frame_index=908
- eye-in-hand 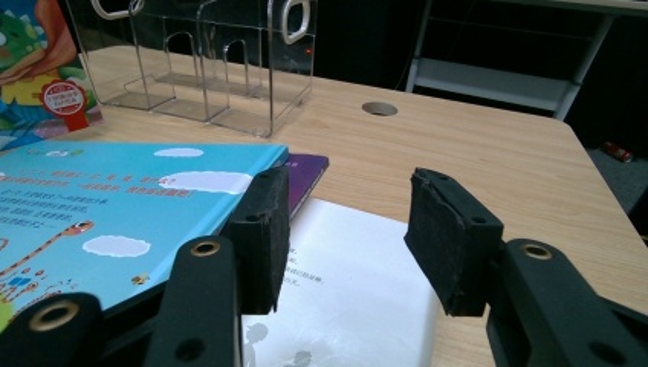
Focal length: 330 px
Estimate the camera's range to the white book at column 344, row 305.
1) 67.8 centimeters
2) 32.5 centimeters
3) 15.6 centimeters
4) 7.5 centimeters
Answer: 3) 15.6 centimeters
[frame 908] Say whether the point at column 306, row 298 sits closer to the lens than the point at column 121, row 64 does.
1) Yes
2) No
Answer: 1) Yes
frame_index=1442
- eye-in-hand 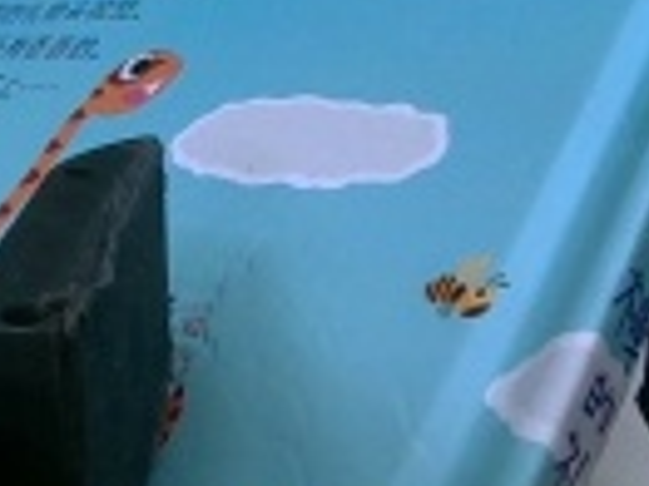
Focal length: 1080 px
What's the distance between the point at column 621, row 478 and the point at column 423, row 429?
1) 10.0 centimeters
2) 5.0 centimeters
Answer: 1) 10.0 centimeters
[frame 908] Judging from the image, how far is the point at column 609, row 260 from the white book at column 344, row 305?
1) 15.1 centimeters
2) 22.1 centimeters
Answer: 2) 22.1 centimeters
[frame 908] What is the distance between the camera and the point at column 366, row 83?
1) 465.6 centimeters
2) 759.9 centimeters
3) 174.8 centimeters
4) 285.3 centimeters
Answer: 3) 174.8 centimeters
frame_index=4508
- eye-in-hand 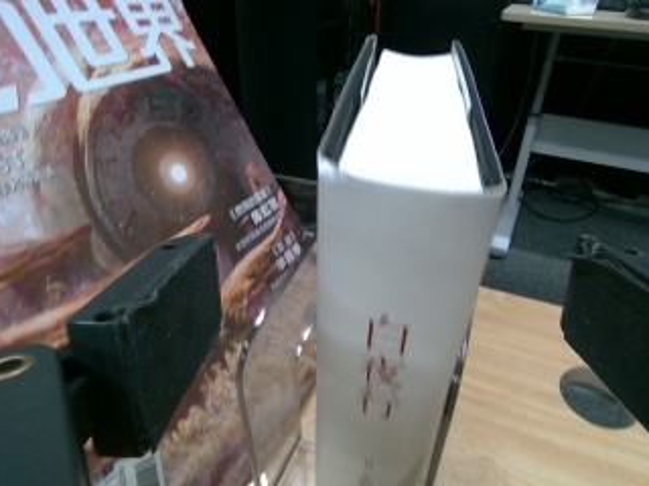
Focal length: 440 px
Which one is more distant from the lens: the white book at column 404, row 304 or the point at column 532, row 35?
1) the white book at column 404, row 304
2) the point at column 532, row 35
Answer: 2) the point at column 532, row 35
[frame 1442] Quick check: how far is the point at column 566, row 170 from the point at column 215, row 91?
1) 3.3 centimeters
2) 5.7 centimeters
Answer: 2) 5.7 centimeters
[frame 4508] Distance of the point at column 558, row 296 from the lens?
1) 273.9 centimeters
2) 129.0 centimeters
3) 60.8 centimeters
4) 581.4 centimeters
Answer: 2) 129.0 centimeters
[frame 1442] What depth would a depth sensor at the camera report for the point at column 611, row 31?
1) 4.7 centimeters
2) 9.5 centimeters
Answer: 2) 9.5 centimeters
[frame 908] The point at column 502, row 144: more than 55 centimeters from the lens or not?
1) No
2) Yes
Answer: 1) No
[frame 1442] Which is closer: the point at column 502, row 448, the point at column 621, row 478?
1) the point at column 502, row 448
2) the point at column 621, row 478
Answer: 1) the point at column 502, row 448
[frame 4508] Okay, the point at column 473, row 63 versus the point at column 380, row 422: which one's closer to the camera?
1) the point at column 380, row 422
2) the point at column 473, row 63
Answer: 1) the point at column 380, row 422
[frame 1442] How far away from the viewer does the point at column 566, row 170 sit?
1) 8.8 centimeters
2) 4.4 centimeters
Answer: 1) 8.8 centimeters
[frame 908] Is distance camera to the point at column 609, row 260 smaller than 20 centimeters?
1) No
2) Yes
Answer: 1) No
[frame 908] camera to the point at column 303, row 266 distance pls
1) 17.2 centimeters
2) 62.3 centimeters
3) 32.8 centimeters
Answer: 1) 17.2 centimeters
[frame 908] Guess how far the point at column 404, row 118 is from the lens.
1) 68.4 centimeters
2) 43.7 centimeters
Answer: 2) 43.7 centimeters
